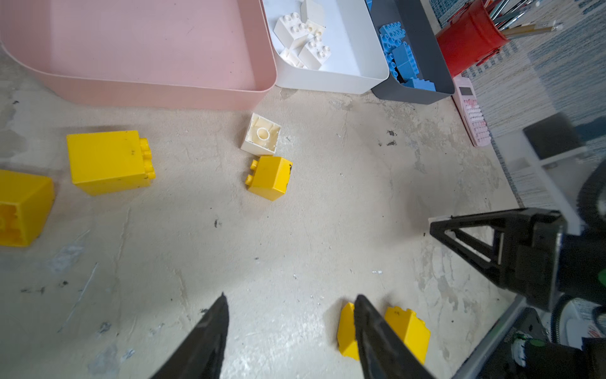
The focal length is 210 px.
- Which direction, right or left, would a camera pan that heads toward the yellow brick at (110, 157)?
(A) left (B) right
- A
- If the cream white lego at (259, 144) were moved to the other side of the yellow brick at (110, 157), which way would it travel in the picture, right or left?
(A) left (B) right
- A
